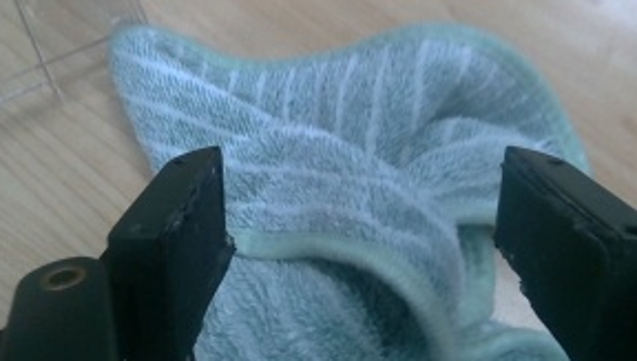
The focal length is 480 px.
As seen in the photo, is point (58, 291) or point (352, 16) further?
point (352, 16)

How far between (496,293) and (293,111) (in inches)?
3.93

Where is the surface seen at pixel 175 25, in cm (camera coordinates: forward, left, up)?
(20.9, 6.3, 6.9)

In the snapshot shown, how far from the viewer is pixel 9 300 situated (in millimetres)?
168

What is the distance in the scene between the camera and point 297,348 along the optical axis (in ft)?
0.43

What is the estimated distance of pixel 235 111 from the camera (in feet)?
0.58

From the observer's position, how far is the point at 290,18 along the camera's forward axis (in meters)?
0.21

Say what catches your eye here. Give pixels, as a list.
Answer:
- cloth (328, 133)

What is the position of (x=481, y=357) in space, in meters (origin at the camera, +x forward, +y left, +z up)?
(0.153, -0.051, -0.055)

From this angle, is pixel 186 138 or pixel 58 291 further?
pixel 186 138

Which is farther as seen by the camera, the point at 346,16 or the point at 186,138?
the point at 346,16

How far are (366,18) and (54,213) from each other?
0.15m

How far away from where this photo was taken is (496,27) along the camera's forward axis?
21.8 centimetres

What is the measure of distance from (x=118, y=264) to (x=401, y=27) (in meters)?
0.18

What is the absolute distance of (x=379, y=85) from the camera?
0.17 meters

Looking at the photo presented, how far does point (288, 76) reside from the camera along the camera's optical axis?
179 mm

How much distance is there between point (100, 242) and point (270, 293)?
0.08 meters

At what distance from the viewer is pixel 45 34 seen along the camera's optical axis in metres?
0.20
